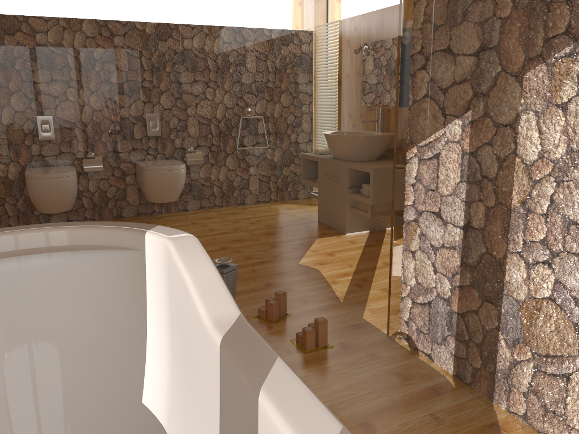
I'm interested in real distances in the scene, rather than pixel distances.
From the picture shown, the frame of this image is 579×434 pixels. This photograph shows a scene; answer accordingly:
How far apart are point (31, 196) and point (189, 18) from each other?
6.72ft

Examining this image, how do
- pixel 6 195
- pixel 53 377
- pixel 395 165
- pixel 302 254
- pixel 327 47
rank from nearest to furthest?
pixel 53 377
pixel 395 165
pixel 302 254
pixel 6 195
pixel 327 47

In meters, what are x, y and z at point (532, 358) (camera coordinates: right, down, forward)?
(0.76, 0.44, 1.56)

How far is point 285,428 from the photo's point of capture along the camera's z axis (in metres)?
0.72

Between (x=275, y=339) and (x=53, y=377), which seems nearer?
(x=53, y=377)

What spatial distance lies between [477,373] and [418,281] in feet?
1.35

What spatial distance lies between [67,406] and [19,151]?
3286 mm

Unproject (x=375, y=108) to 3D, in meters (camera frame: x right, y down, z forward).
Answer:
(0.70, -0.88, 4.09)

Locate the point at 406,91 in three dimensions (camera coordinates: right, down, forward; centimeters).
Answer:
(46, -49, 196)

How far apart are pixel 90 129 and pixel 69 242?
124 inches

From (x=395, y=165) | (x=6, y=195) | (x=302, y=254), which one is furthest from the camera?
(x=6, y=195)

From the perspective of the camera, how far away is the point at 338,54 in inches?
184

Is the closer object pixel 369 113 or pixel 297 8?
pixel 369 113

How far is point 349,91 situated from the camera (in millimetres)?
4589

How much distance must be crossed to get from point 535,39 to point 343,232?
265 centimetres

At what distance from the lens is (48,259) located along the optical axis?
1456mm

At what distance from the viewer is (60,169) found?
13.4 feet

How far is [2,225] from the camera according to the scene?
13.7 ft

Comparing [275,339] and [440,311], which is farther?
[275,339]

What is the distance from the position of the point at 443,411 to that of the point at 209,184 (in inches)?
140

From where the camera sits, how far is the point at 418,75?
6.19ft

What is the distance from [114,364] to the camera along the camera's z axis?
57.9 inches

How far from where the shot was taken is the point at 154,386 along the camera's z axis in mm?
1409
